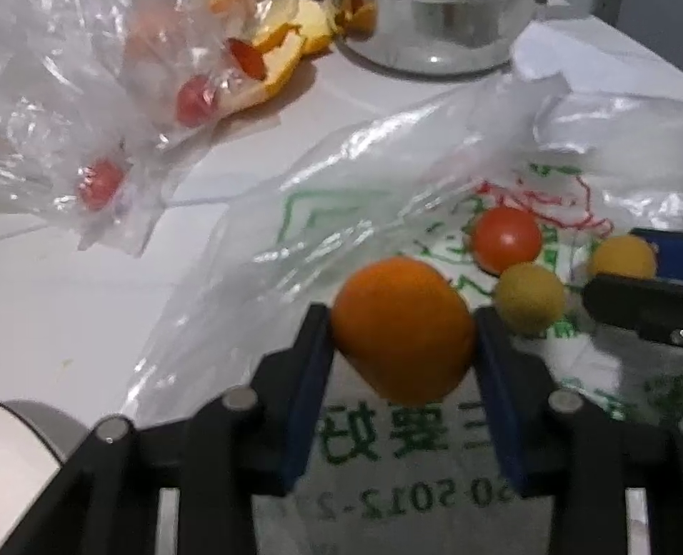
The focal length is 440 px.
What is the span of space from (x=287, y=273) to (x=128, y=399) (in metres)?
0.089

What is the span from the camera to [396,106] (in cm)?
24.4

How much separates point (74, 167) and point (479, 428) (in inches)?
8.89

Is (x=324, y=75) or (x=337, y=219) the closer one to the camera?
(x=337, y=219)

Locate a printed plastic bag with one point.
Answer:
(374, 448)

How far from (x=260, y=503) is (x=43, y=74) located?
21.4 cm

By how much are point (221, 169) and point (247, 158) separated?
0.016 m

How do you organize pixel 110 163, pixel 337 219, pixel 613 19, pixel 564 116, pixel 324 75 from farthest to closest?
pixel 613 19 > pixel 324 75 > pixel 110 163 > pixel 337 219 > pixel 564 116

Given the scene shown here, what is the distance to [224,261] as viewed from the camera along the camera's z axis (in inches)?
5.66

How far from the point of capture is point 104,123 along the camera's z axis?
191 millimetres

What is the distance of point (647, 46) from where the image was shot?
373 millimetres

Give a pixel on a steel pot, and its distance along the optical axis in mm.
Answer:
(439, 6), 206 mm

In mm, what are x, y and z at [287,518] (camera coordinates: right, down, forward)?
(-20, 82, 132)

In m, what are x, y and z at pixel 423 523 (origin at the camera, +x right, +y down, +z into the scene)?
(0.023, 0.082, 0.125)

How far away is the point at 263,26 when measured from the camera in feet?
0.900

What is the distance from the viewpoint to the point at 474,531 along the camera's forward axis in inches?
4.76

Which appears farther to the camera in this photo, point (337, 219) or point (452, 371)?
point (337, 219)

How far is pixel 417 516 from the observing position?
127 millimetres

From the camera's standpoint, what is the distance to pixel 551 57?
0.126 metres
